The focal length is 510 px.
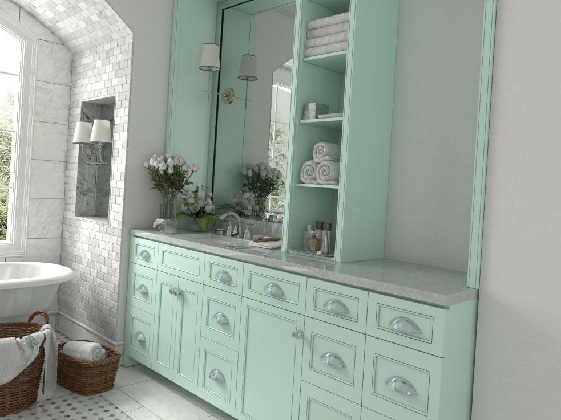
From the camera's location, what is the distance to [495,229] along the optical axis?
2.36 meters

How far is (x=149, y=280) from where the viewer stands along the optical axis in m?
3.98

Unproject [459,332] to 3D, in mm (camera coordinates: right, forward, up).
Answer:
(813, 2323, -556)

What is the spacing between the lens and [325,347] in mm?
2697

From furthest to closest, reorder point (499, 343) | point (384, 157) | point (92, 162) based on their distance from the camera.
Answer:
1. point (92, 162)
2. point (384, 157)
3. point (499, 343)

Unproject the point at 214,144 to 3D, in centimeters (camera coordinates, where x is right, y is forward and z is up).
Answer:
(-60, 456, 60)

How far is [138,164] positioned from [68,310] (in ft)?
5.64

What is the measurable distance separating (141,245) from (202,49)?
71.6 inches

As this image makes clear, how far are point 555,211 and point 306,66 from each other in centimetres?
178

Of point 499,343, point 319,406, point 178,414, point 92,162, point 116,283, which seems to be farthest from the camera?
point 92,162

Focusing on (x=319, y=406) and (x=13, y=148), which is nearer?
(x=319, y=406)

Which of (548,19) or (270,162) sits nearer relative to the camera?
(548,19)

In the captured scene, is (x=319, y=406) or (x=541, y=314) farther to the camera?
(x=319, y=406)

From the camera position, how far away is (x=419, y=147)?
310 cm

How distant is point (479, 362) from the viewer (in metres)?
2.41

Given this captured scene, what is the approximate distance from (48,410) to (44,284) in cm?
93

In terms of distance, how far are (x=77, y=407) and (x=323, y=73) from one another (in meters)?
2.80

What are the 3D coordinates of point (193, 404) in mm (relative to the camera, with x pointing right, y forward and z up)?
(-613, 3613, -1364)

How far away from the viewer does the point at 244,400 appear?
3156 millimetres

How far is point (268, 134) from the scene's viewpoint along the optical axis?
4.07 m

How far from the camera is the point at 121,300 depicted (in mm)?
4200

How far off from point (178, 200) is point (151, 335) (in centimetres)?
116

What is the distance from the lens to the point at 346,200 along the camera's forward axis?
9.76 ft
